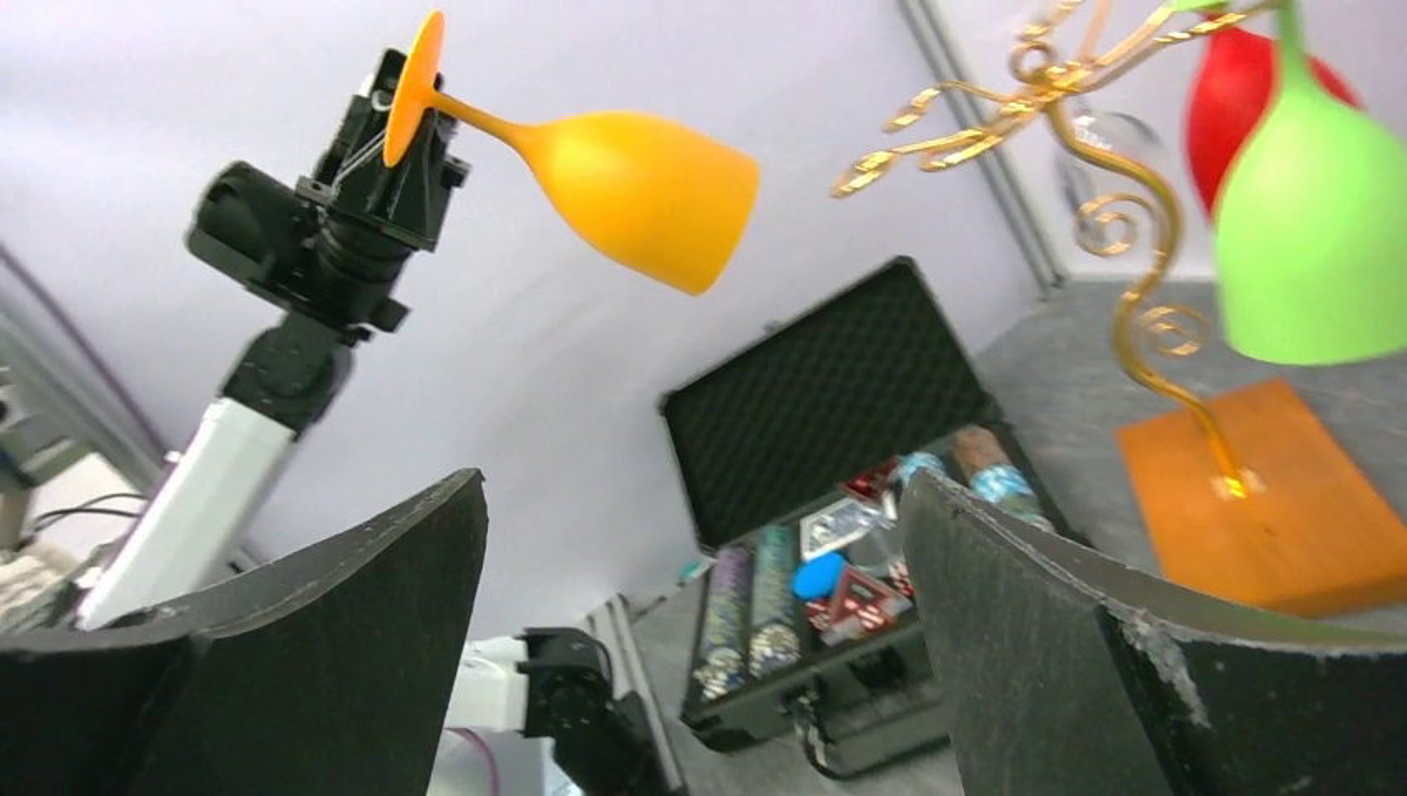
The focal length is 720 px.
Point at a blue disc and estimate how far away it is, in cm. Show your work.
Location: (818, 576)
Edge pixels: (799, 596), (840, 555)
Size in pixels = √((840 − 799)² + (596 − 555)²) = 58 px
Physical size ≈ 4.9 cm
Depth = focal length × physical size ÷ size in pixels = 720 × 4.9 ÷ 58 = 60.8 cm
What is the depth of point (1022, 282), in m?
0.986
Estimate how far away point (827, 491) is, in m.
0.712
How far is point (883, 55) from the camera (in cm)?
88.0
